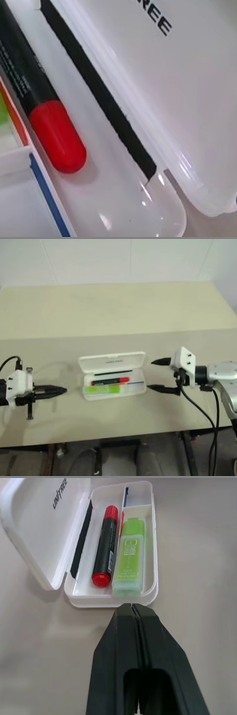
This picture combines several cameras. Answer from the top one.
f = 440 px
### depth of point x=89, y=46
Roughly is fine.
25 centimeters.

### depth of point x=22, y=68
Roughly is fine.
22 centimeters.

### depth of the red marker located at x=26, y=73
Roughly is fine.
22 centimeters.

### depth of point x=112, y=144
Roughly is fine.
22 centimeters.

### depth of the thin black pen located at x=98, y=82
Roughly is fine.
23 centimeters.

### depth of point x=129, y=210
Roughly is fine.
20 centimeters.

